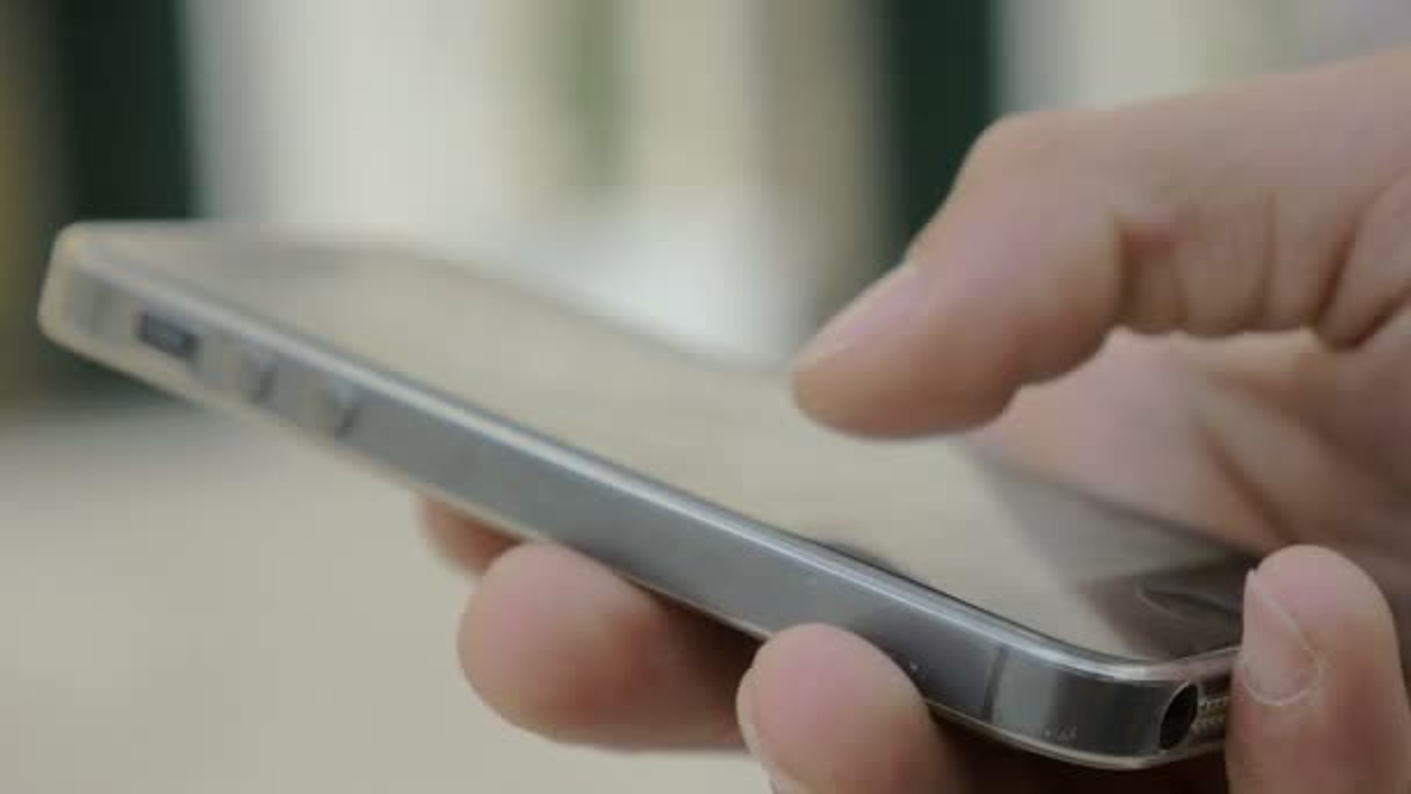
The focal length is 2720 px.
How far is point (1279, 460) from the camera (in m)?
0.288
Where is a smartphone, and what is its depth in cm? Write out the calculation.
Pixel: (681, 474)
Edges: (59, 242), (1228, 679)
Size in the image = √((1228 - 59)² + (679 - 242)²) = 1248 px
Actual size ≈ 11.3 cm
Depth = focal length · actual size / size in the image = 2720 · 11.3 / 1248 = 24.6 cm
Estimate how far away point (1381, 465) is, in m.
0.269
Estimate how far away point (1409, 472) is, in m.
0.263
